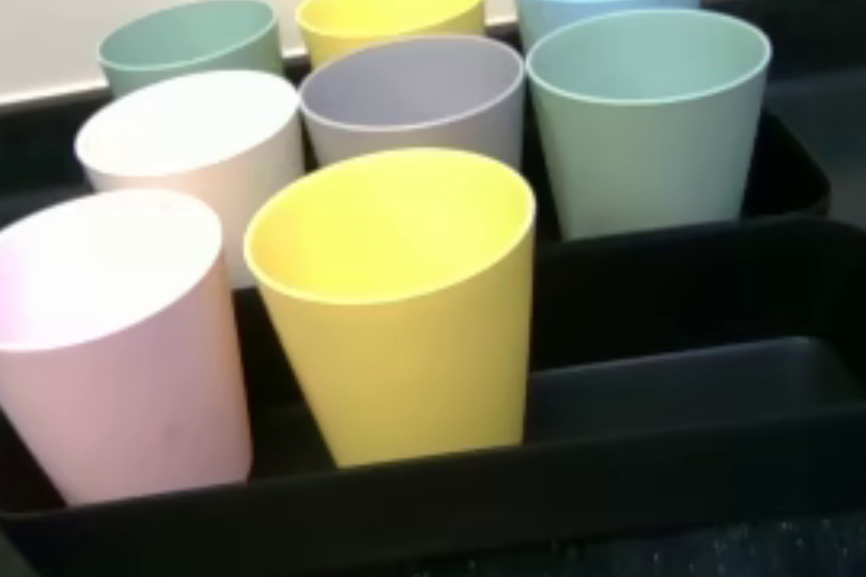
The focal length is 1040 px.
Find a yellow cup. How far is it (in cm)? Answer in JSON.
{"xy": [392, 235], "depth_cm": 31.5}
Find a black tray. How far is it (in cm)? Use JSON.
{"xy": [752, 360], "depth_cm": 33.5}
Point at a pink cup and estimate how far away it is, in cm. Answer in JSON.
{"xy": [72, 290], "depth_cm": 31.6}
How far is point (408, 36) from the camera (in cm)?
39.4
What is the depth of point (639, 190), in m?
0.346
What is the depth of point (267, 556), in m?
0.285
